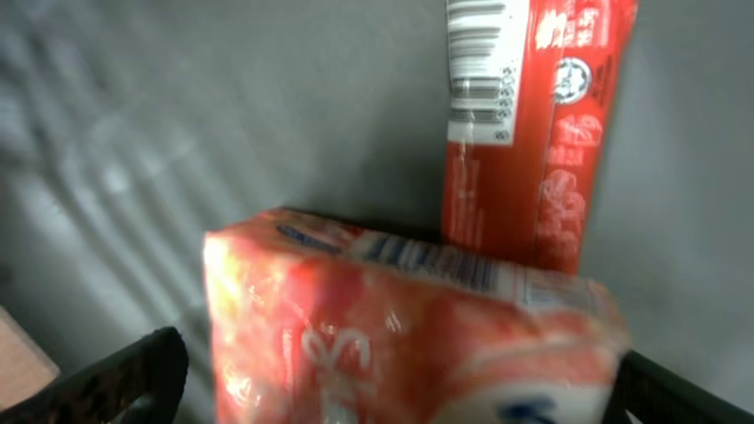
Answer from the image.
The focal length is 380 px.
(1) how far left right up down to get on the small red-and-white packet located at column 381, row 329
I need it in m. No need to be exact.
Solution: 0.00 m to the right / 0.03 m up
